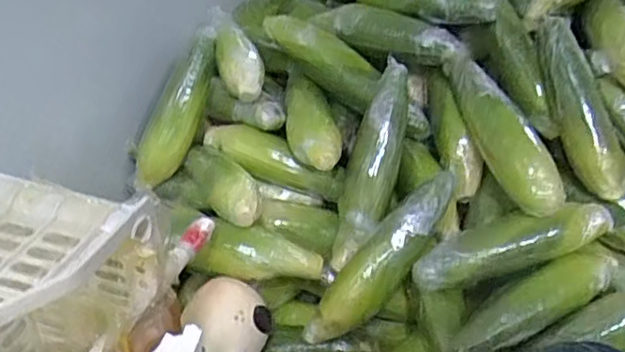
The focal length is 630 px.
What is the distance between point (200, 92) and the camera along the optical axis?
2.911 ft

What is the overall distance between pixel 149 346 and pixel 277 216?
14.75 inches

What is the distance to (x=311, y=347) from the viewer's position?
783 mm

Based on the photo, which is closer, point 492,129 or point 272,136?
point 492,129

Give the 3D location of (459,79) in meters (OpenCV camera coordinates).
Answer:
(0.206, -0.135, 0.885)

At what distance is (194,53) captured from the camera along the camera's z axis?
2.942 feet

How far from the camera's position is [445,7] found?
88.9 centimetres

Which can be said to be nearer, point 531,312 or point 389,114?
point 531,312

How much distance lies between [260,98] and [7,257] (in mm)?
507

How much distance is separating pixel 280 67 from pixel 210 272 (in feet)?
1.35

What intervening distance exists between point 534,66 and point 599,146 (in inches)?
5.39

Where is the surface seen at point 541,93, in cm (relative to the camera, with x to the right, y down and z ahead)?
(31.8, -11.5, 87.8)

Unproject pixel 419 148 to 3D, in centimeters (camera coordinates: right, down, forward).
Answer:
(14.8, -3.8, 87.8)

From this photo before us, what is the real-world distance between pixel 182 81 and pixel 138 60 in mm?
782

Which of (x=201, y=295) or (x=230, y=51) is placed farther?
(x=230, y=51)

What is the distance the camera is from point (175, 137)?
2.955 feet

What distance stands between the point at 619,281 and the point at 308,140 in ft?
1.37

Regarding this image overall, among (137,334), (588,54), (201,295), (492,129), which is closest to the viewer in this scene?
(137,334)

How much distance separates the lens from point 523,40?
879 millimetres

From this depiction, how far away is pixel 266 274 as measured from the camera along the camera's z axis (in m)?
0.74

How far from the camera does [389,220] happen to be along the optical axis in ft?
2.58

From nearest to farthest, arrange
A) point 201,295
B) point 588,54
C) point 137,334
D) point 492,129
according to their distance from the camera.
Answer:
point 137,334 < point 201,295 < point 492,129 < point 588,54

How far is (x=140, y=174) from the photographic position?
94.7 centimetres
